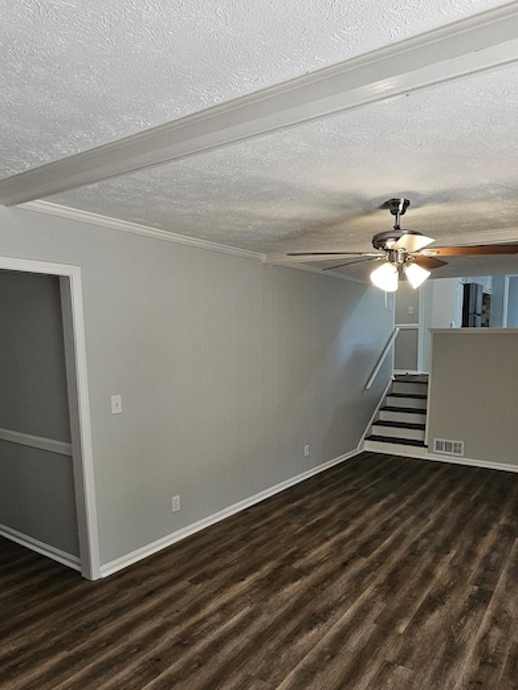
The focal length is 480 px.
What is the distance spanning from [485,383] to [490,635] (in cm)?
412

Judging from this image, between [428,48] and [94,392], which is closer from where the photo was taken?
[428,48]

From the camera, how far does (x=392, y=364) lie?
26.5 ft

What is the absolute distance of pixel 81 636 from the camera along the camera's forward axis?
2.70 meters

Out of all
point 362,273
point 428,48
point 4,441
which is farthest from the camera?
point 362,273

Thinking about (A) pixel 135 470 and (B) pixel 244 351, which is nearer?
(A) pixel 135 470

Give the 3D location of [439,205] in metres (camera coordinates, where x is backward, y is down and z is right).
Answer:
(-3.08, -0.85, 1.14)

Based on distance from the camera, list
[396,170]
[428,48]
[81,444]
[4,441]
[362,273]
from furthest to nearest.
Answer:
[362,273], [4,441], [81,444], [396,170], [428,48]

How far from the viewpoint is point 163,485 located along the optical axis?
386cm

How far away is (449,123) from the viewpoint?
1907 mm

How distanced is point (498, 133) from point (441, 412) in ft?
16.4

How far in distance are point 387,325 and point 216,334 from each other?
3.95 m

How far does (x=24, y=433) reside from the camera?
3.96 metres

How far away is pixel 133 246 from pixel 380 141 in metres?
2.13

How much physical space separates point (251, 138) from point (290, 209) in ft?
4.15

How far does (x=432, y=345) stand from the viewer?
6.49 m

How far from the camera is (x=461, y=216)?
132 inches

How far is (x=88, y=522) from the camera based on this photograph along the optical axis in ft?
11.0

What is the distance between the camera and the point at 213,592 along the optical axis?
3.10 metres

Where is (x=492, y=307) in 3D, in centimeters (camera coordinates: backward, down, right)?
(-1046, -78, 518)

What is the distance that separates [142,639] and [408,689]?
1499mm

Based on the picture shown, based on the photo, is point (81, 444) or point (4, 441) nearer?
point (81, 444)

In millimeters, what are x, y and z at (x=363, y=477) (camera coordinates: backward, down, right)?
(-5624, 1631, 1279)
